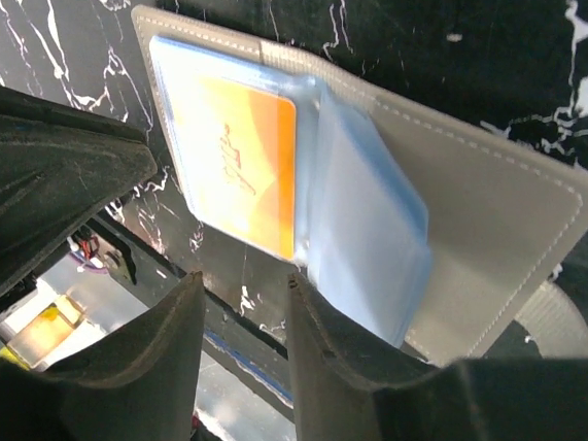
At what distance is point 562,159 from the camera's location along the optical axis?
116 millimetres

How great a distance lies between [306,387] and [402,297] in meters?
0.034

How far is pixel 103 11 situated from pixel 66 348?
2.779ft

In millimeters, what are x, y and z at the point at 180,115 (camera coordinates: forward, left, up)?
(170, 44, 41)

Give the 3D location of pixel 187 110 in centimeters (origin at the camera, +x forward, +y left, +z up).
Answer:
(16.5, 4.0, 4.1)

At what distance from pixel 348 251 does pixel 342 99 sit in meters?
0.047

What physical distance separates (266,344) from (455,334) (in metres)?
0.205

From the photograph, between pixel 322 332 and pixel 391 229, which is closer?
pixel 322 332

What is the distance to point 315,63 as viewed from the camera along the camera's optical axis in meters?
0.133

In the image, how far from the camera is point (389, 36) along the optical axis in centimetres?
11.9

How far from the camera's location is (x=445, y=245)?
5.67 inches

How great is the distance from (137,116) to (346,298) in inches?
5.63

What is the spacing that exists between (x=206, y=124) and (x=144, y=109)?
67 mm

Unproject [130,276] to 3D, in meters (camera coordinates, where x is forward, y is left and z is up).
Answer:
(0.428, 0.162, -0.056)

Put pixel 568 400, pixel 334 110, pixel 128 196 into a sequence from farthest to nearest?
pixel 128 196, pixel 334 110, pixel 568 400

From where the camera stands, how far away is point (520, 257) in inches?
5.07

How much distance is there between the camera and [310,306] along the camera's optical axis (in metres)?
0.109

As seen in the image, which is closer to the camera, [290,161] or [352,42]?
[352,42]

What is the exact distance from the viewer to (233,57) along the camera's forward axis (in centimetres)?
14.5

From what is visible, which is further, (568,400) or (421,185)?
(421,185)

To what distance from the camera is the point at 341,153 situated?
5.21 inches

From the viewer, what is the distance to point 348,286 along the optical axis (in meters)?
0.151

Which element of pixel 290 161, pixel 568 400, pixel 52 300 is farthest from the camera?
pixel 52 300
